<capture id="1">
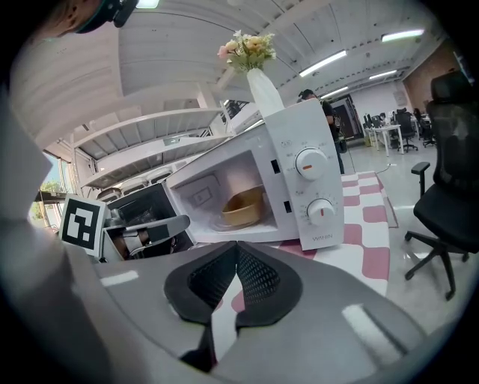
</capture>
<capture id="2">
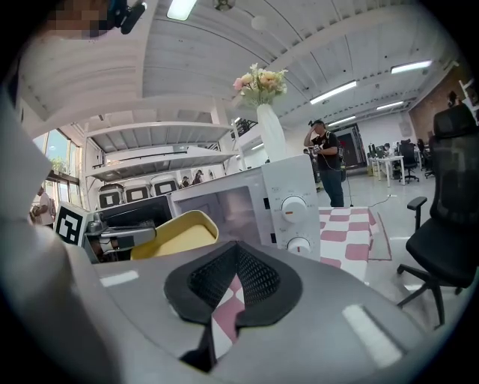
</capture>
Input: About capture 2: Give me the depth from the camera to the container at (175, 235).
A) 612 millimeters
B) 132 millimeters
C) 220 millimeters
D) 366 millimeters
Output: C
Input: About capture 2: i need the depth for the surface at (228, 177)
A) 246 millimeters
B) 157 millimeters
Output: A
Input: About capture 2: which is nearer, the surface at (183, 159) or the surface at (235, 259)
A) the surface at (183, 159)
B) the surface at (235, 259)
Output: B
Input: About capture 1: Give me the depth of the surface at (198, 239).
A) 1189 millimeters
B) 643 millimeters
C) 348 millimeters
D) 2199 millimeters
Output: C
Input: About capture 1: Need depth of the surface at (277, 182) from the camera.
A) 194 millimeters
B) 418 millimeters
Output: A
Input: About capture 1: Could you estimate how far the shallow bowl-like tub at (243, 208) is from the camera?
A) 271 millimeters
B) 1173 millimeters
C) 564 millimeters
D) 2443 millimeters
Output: A
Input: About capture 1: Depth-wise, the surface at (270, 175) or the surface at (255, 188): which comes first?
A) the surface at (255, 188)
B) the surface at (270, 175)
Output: B
